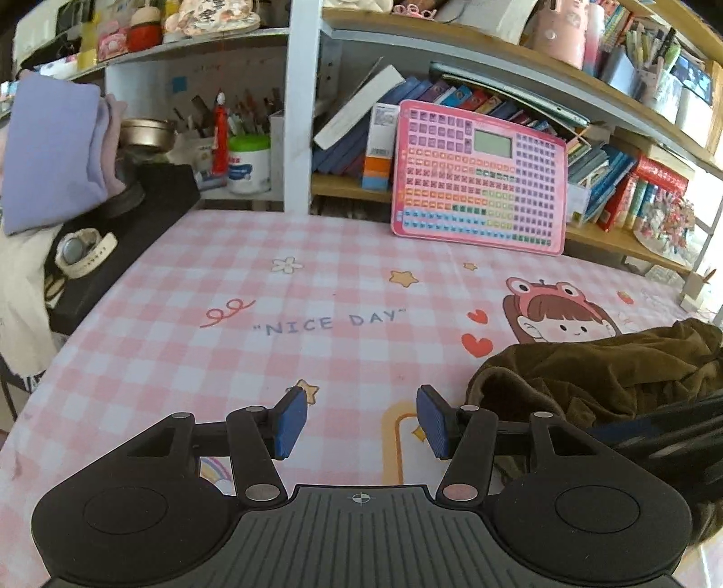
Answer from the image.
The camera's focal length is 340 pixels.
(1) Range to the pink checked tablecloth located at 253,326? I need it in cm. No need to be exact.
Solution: It's about 31 cm away.
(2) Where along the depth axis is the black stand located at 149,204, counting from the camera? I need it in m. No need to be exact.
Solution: Roughly 0.40 m from the viewpoint.
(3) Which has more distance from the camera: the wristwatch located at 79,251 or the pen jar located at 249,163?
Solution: Looks like the pen jar.
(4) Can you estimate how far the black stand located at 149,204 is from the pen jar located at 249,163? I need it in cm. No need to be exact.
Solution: Roughly 18 cm in a straight line.
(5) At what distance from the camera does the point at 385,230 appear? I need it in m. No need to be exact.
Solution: 0.49 m or so.
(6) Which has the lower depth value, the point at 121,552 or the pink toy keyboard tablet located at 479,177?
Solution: The point at 121,552 sits closer.
